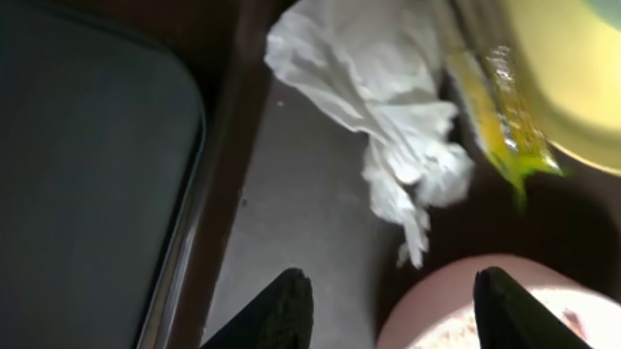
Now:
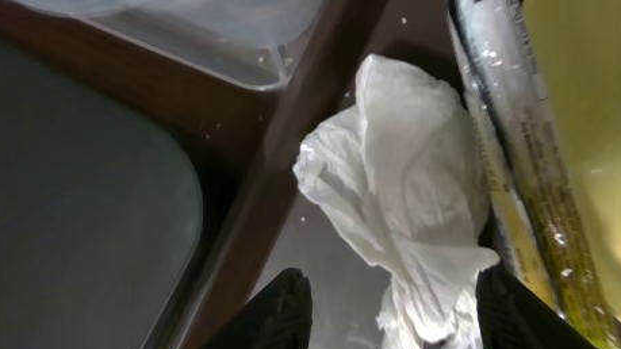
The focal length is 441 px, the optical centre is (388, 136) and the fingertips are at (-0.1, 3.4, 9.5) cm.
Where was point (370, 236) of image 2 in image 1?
[348, 107]
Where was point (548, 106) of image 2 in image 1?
out of view
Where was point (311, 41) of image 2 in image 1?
out of view
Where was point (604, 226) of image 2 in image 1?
[536, 72]
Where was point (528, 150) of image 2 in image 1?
[478, 15]
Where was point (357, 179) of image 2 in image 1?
[327, 59]
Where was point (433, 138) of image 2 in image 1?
[394, 15]
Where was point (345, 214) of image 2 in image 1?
[323, 91]
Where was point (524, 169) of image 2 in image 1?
[475, 32]
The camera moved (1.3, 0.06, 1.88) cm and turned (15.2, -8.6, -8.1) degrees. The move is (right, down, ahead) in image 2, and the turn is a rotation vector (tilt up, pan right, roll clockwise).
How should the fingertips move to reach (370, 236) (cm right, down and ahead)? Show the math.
Same point in image 1: (348, 107)
Lens distortion: small
Without the rotation = (348, 107) rotated by (-15.2, 8.6, 8.1) degrees = (411, 224)
Disparity in x = 411 − 370 = 41 px
Pixels from centre = 411 − 388 = 23 px
Depth = (focal length × move right − pixels from centre × move ahead) / disparity = (441 × 1.3 − 23 × 1.88) / 41 = (573.3 − 43.24) / 41 = 530.06 / 41 = 12.9 cm
Right of the camera = (x − centre x) × depth / focal length = (370 − 388) × 12.9 / 441 = -0.5 cm
Down from the camera = (y − centre y) × depth / focal length = (236 − 136) × 12.9 / 441 = 2.9 cm
From the fingertips = (right, down, depth) − fingertips = (-0.5, 2.9, 12.9) − (-0.1, 3.4, 9.5) = (-0.4, -0.5, 3.4) cm
Would closing now pinch that exact spot? no
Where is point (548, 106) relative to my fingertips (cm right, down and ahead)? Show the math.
Same point in image 1: out of view, so can't triangulate
Depth ≈ 10.5 cm
Right of the camera = (x − centre x) × depth / focal length = (548 − 388) × 10.5 / 441 = 3.8 cm
Down from the camera = (y − centre y) × depth / focal length = (106 − 136) × 10.5 / 441 = -0.7 cm
From the fingertips = (right, down, depth) − fingertips = (3.8, -0.7, 10.5) − (-0.1, 3.4, 9.5) = (3.9, -4.1, 1.0) cm
Would closing now pinch that exact spot? no
